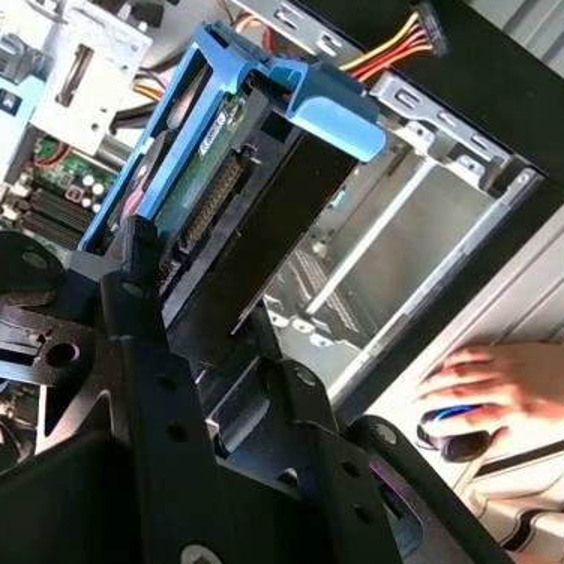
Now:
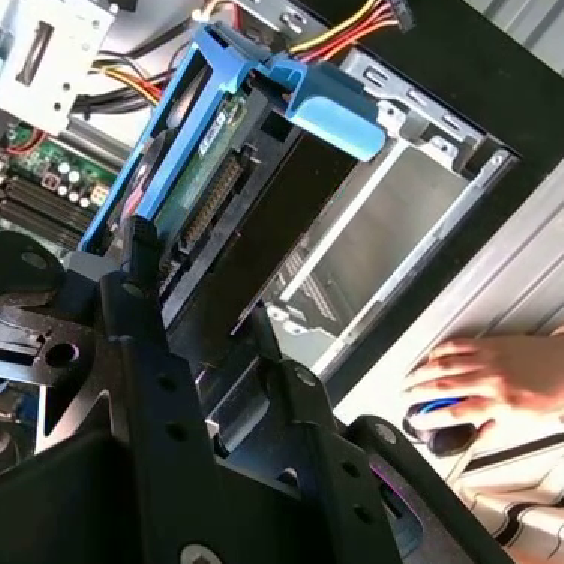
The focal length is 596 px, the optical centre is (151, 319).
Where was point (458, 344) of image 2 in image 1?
[472, 352]
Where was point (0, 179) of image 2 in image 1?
[25, 191]
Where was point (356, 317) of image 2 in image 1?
[381, 330]
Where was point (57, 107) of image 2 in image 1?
[94, 127]
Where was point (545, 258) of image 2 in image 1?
[559, 268]
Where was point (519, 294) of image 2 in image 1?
[533, 303]
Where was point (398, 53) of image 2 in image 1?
[429, 76]
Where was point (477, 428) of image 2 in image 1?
[491, 435]
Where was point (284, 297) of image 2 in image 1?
[310, 311]
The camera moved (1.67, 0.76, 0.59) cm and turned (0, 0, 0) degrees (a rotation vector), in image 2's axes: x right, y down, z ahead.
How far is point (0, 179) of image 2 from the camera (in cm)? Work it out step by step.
In image 1: (25, 191)
Lens distortion: small
With the camera's turn undone = (25, 191) rotated by (0, 0, 0) degrees = (25, 191)
Disparity in x = 25 − 0 = 25 px
Pixels from centre = 25 − 151 = -126 px
Depth = (focal length × move right − pixels from centre × move ahead) ÷ disparity = (596 × 1.67 − (-126) × 0.59) ÷ 25 = (995.32 − (-74.34)) ÷ 25 = 1069.66 ÷ 25 = 42.8 cm
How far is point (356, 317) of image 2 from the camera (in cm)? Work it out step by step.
In image 1: (381, 330)
Lens distortion: small
With the camera's turn undone = (381, 330) rotated by (0, 0, 0) degrees = (381, 330)
Disparity in x = 381 − 356 = 25 px
Pixels from centre = 381 − 151 = 230 px
Depth = (focal length × move right − pixels from centre × move ahead) ÷ disparity = (596 × 1.67 − 230 × 0.59) ÷ 25 = (995.32 − 135.7) ÷ 25 = 859.62 ÷ 25 = 34.4 cm
